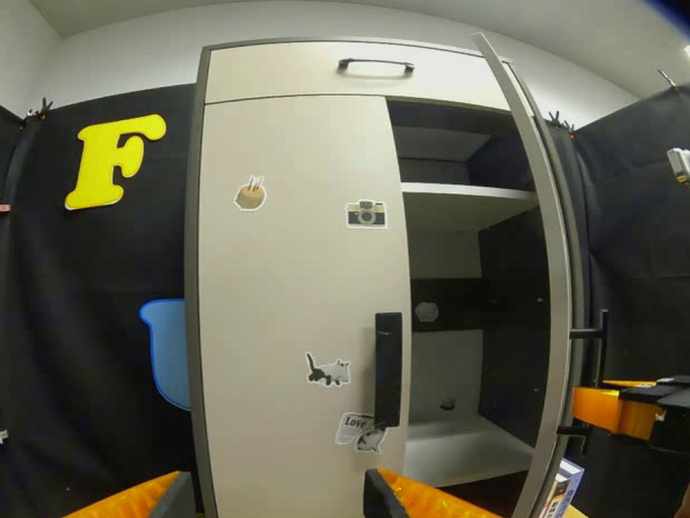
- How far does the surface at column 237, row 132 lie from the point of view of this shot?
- Approximately 0.440 m.
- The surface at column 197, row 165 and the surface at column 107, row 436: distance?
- Approximately 0.822 m.
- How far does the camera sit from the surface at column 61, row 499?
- Somewhere near 0.556 m.
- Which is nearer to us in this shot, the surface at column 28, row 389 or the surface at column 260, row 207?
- The surface at column 260, row 207 is nearer.
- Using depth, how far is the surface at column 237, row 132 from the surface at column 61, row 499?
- They're about 1.203 m apart.
